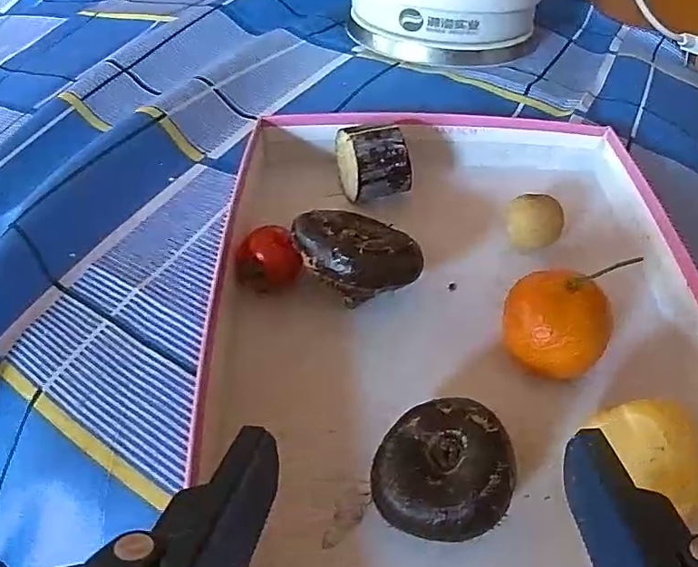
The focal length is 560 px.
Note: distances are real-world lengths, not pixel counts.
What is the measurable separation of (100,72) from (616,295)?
35.6 cm

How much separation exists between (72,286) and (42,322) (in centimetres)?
2.4

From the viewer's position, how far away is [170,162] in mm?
293

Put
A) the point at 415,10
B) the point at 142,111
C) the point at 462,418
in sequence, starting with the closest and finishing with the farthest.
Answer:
the point at 462,418, the point at 142,111, the point at 415,10

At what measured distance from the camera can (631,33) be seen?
1.498 feet

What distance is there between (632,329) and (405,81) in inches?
8.88

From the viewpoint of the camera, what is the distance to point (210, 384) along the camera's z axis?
175mm

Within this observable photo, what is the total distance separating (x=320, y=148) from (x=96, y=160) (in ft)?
0.39

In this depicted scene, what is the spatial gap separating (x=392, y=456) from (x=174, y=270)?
137 millimetres

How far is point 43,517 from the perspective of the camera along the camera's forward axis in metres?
0.17

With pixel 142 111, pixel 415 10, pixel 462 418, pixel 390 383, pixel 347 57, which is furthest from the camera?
pixel 347 57

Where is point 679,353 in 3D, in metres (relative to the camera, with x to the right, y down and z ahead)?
(0.135, 0.029, 0.199)

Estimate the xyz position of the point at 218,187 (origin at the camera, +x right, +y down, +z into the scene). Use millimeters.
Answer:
(-69, -50, 285)

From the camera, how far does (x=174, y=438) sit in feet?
0.61

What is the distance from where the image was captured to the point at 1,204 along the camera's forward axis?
276 millimetres

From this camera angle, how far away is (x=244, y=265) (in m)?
0.22

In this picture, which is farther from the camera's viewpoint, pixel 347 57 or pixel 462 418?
pixel 347 57

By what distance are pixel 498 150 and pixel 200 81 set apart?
0.19 meters

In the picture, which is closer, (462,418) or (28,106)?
(462,418)

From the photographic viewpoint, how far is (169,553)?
7.5 cm

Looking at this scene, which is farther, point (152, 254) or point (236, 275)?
point (152, 254)

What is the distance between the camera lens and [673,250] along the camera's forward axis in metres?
0.21

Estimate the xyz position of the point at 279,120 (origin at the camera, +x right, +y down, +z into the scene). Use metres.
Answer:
(-0.036, -0.082, 0.271)
